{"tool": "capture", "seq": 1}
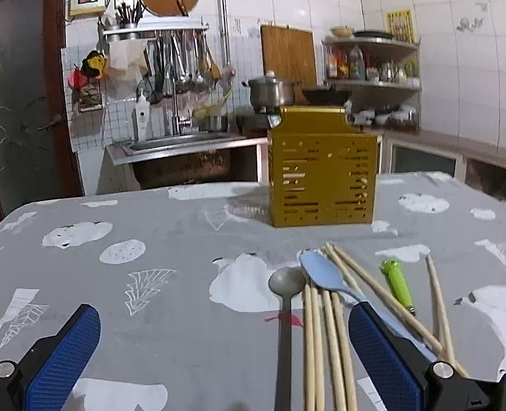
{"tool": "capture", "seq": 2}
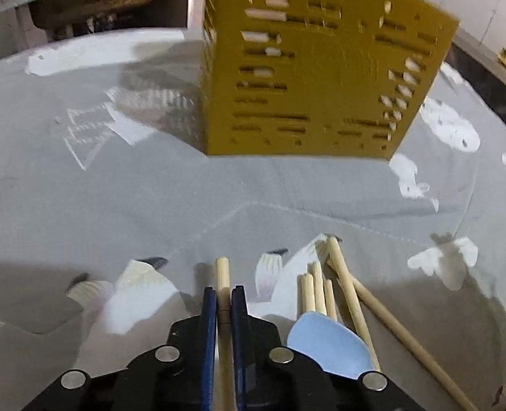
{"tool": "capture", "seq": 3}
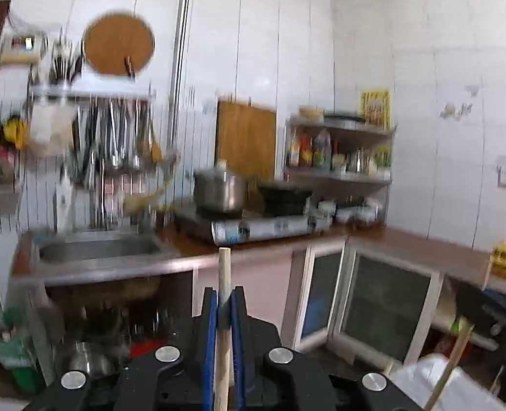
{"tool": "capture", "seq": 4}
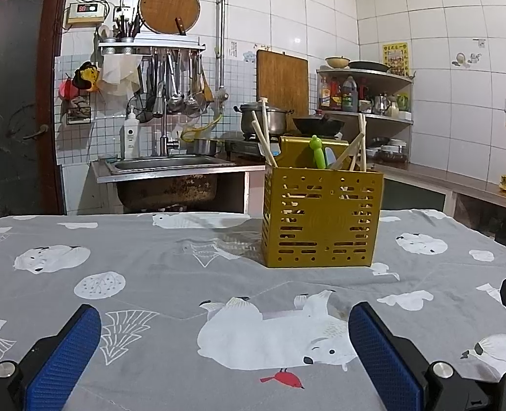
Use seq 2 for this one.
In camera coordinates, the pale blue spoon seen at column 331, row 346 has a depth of 0.11 m.
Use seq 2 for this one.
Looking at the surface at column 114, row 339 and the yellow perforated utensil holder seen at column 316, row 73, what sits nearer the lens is the surface at column 114, row 339.
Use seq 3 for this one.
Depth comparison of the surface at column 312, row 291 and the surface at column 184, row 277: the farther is the surface at column 312, row 291.
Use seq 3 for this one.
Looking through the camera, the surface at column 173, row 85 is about 1.44 m away.
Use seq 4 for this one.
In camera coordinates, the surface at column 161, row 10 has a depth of 1.40 m.
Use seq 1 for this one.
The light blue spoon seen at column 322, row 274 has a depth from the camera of 0.28 m.
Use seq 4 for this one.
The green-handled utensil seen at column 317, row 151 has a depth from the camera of 0.41 m.
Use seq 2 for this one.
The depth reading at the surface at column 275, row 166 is 0.20 m.
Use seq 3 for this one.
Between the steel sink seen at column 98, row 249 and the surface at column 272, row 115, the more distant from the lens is the surface at column 272, row 115.
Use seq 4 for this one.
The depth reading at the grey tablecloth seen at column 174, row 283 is 0.33 m.
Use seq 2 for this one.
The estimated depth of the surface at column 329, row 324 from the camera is 0.12 m.
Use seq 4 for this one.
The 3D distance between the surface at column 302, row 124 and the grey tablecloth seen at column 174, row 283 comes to 1.57 m.
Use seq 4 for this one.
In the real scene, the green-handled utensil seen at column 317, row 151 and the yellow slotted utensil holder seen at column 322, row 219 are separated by 0.10 m, point to point.
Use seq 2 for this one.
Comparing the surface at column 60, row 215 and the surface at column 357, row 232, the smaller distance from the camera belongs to the surface at column 60, row 215.
